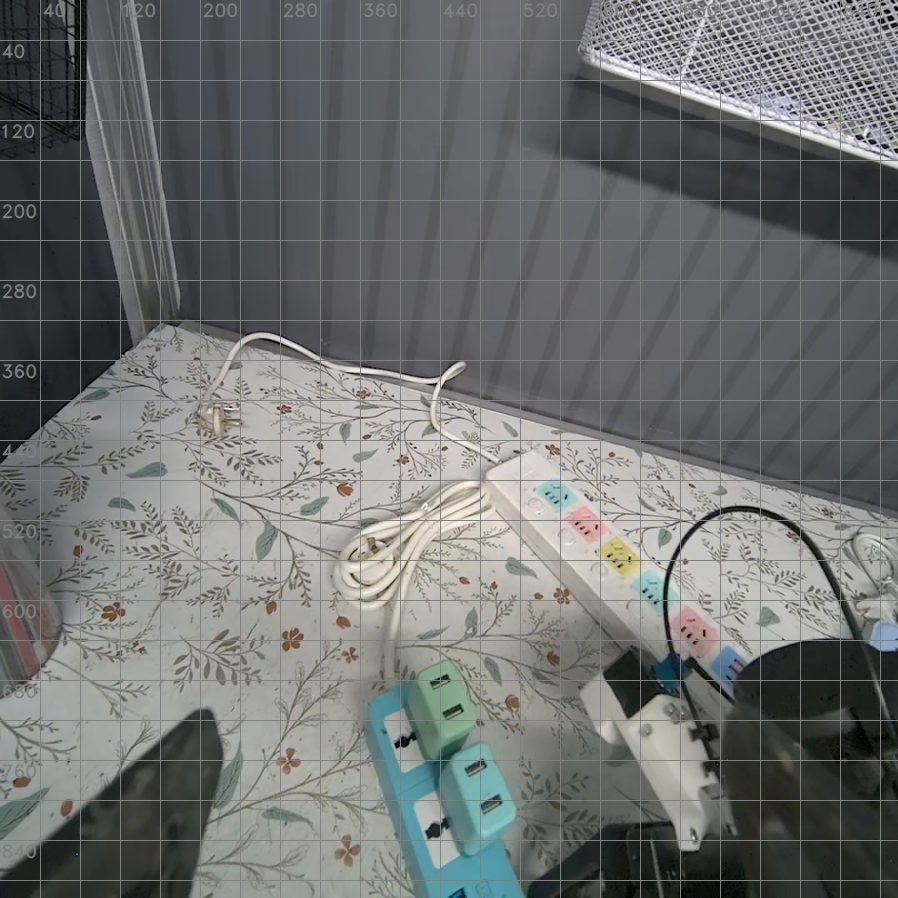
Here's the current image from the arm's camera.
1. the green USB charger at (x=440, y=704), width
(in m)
0.038 metres
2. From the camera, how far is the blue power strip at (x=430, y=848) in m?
0.284 metres
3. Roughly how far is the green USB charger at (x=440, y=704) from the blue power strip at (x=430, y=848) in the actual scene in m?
0.071 metres
